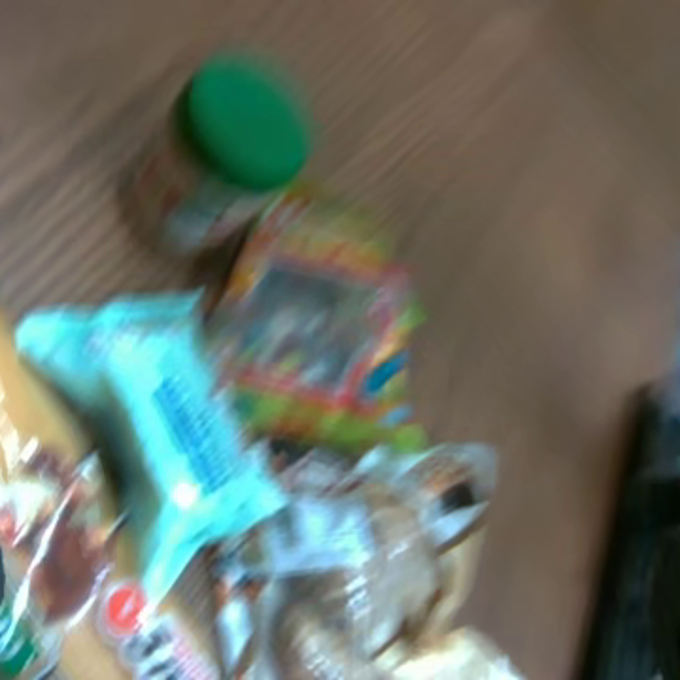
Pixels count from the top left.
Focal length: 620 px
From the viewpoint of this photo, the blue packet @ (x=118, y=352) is 255 millimeters away.
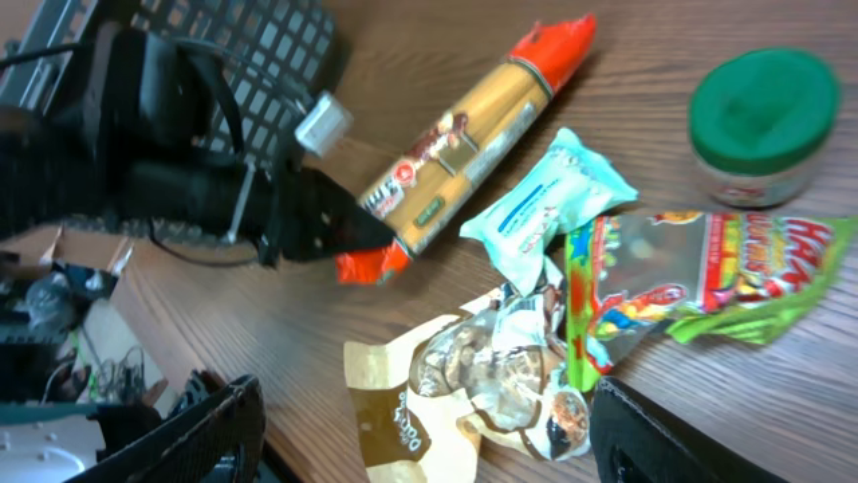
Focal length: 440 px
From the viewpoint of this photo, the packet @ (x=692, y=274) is 246 millimeters away.
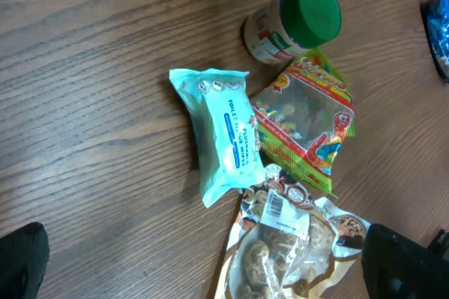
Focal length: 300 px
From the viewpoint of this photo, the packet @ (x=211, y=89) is 264 millimeters away.
